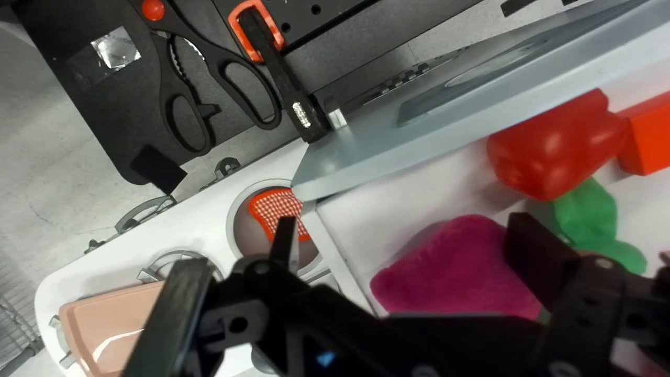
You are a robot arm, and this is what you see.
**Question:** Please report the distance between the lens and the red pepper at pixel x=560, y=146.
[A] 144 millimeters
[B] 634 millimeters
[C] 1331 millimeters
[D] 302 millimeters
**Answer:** [A] 144 millimeters

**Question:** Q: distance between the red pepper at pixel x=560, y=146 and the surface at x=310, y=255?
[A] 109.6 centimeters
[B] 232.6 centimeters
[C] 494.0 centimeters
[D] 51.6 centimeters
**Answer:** [D] 51.6 centimeters

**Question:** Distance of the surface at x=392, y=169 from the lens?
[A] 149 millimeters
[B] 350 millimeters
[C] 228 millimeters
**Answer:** [A] 149 millimeters

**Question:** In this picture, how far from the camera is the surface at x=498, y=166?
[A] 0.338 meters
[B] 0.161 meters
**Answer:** [B] 0.161 meters

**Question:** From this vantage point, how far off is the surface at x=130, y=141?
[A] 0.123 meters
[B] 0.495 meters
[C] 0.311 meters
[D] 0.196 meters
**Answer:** [C] 0.311 meters

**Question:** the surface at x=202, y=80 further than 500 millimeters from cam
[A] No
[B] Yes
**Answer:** [A] No

